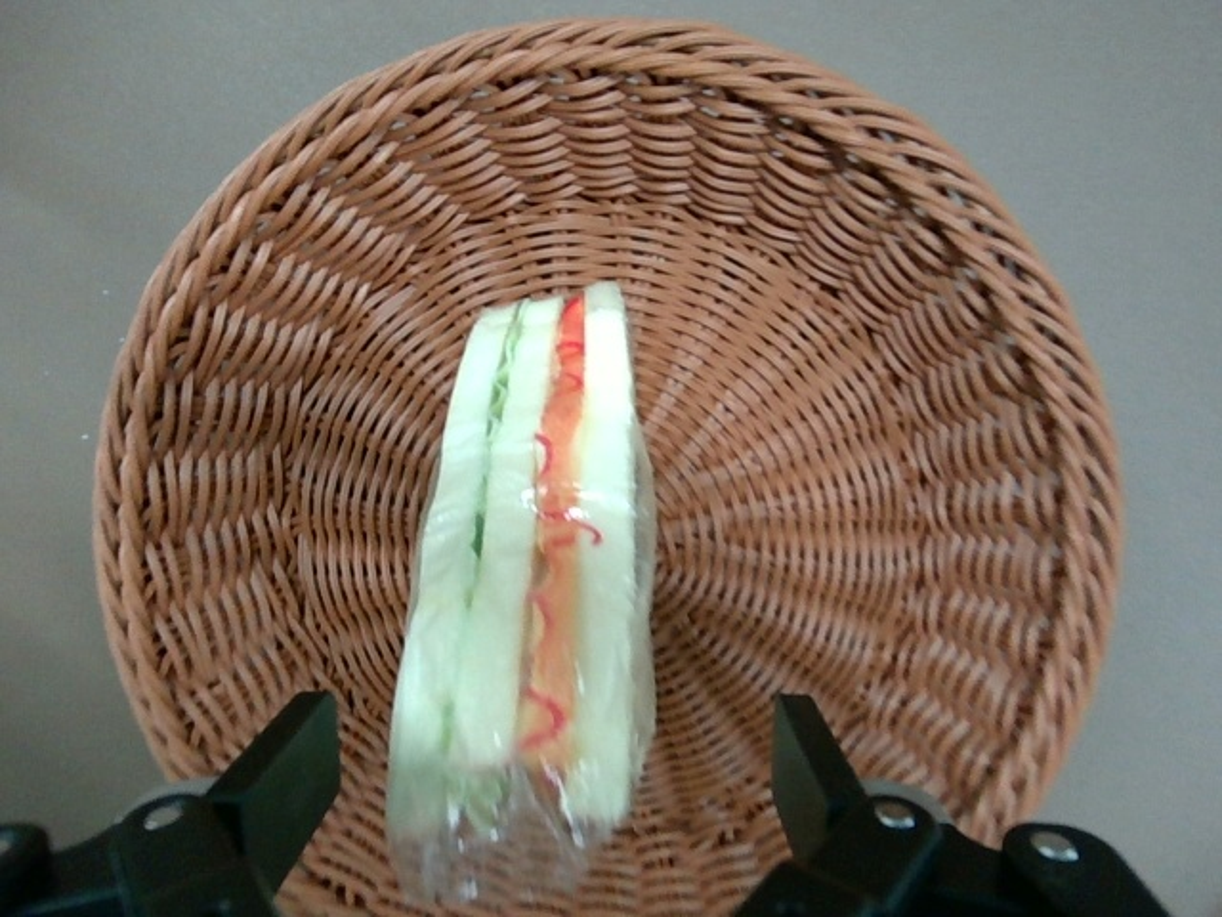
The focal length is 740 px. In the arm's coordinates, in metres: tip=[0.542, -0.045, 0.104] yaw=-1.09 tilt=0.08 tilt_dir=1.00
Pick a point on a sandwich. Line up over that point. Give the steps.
Sandwich: pixel (537, 574)
Spot straight below the gripper: (561, 705)
Offset right in the picture ≈ -0.004 m
Offset up in the picture ≈ 0.029 m
Picture right, in the arm's axes = (cos(yaw), sin(yaw)) = (cos(-1.09), sin(-1.09)) = (0.462, -0.887)
Picture up, in the arm's axes = (-sin(yaw), cos(yaw)) = (0.887, 0.462)
Move = offset right · picture right + offset up · picture up = -0.004 · (0.462, -0.887) + 0.029 · (0.887, 0.462) = (0.024, 0.017) m
New position = tip + move = (0.542, -0.045) + (0.024, 0.017) = (0.566, -0.028) m
Distance to move = √(0.024² + 0.017²) = 0.029 m
Lined up before the move (within 0.02 m)? 0.029 ≥ 0.02, so no
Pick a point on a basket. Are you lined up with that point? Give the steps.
Basket: pixel (860, 383)
Spot straight below the gripper: (561, 705)
Offset right in the picture ≈ 0.090 m
Offset up in the picture ≈ 0.070 m
Picture right, in the arm's axes = (cos(yaw), sin(yaw)) = (cos(-1.09), sin(-1.09)) = (0.462, -0.887)
Picture up, in the arm's axes = (-sin(yaw), cos(yaw)) = (0.887, 0.462)
Move = offset right · picture right + offset up · picture up = 0.090 · (0.462, -0.887) + 0.070 · (0.887, 0.462) = (0.104, -0.047) m
New position = tip + move = (0.542, -0.045) + (0.104, -0.047) = (0.646, -0.092) m
Distance to move = √(0.104² + (-0.047)²) = 0.114 m
Lined up (within 0.02 m)? 0.114 ≥ 0.02, so no
